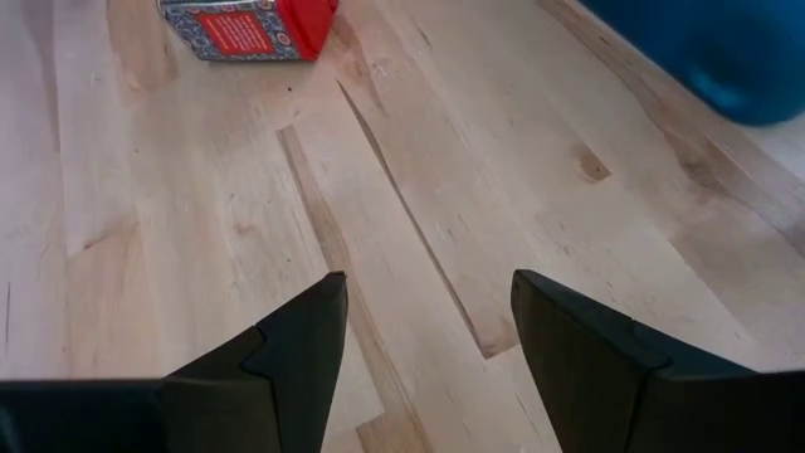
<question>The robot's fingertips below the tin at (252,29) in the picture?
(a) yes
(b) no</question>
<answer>(a)</answer>
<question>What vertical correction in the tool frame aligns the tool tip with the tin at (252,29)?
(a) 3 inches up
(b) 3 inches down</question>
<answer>(a)</answer>
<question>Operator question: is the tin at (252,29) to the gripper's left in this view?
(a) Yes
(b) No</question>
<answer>(a)</answer>
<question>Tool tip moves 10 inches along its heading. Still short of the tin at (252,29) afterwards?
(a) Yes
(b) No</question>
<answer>(b)</answer>
